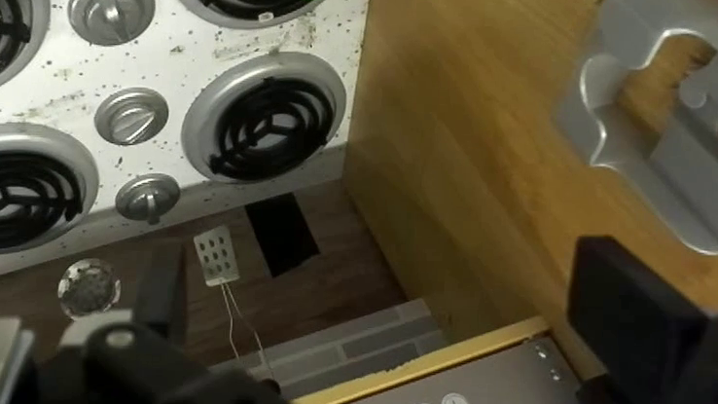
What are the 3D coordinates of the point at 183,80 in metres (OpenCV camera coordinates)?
(-0.122, -0.085, 0.482)

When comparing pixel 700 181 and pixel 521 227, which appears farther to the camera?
pixel 521 227

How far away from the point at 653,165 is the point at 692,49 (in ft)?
0.163

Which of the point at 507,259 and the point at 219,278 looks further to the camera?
the point at 219,278

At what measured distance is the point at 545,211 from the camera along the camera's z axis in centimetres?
39.4

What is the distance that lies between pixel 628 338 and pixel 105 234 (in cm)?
50.1

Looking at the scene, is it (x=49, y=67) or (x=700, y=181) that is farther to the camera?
(x=49, y=67)

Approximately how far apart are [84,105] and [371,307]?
0.937ft

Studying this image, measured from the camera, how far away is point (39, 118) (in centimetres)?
45.4

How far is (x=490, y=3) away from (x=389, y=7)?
0.365ft

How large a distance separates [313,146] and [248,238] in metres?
0.105

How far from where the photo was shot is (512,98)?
0.388 meters

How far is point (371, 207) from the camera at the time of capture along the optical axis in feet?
2.011

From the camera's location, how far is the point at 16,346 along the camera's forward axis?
104 mm

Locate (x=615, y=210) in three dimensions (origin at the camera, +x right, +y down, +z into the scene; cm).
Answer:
(11.5, 0.4, 34.6)

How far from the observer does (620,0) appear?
0.896 feet

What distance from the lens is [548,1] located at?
34.0 cm

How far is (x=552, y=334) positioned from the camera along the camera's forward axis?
1.375 ft

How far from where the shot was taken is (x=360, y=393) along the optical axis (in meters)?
0.393

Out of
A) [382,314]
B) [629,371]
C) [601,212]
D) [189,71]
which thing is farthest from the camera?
[382,314]

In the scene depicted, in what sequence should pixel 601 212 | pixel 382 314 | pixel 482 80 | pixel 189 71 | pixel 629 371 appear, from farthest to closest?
pixel 382 314 > pixel 189 71 > pixel 482 80 > pixel 601 212 > pixel 629 371

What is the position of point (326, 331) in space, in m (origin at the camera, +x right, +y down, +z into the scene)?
(-0.027, 0.104, 0.576)

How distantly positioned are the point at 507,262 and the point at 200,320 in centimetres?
26.0
